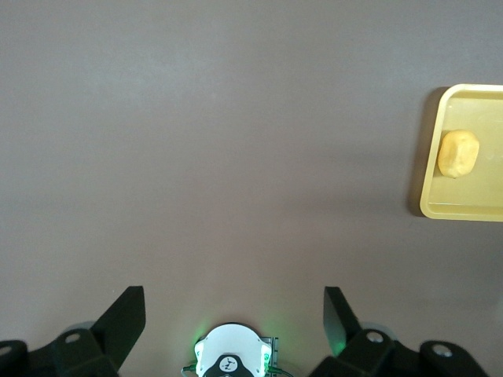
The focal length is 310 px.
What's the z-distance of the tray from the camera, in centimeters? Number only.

63.0

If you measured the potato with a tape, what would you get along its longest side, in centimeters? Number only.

9.3

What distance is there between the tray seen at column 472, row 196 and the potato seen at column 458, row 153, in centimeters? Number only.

12.7

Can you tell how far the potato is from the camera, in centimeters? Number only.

56.6

